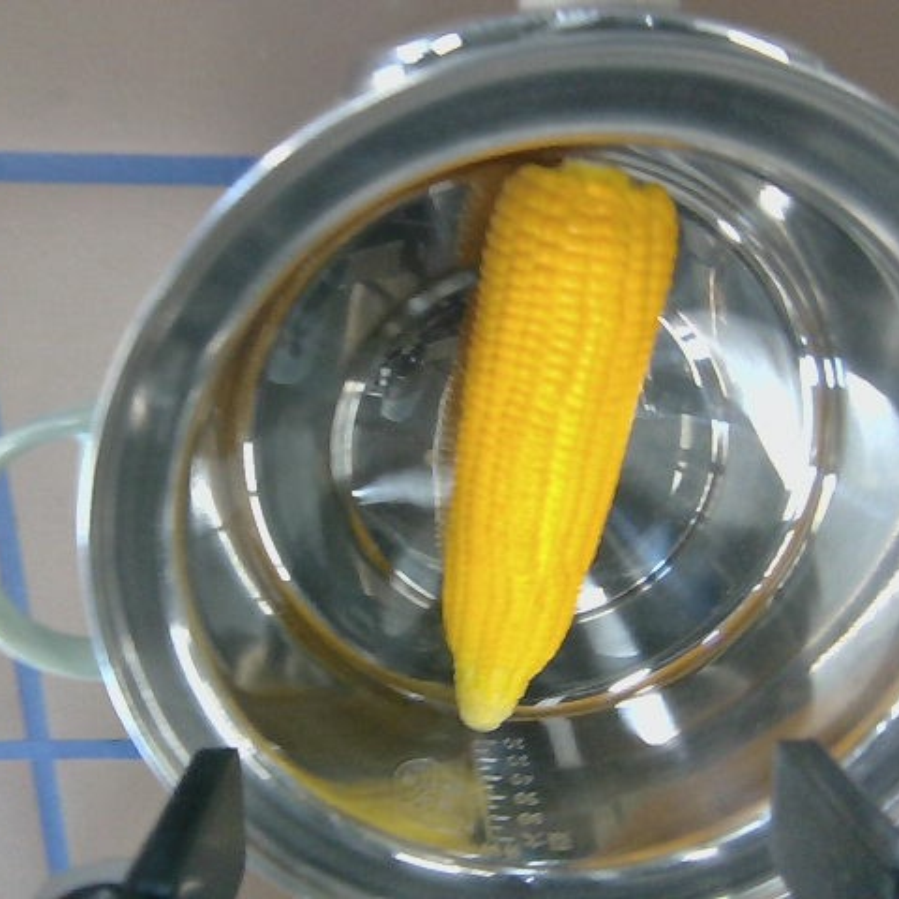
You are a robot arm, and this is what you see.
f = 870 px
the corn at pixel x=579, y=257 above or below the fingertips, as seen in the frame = Above.
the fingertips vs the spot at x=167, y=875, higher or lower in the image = Higher.
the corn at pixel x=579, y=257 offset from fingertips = Right 0.03 metres, up 0.10 metres and forward 0.07 metres.
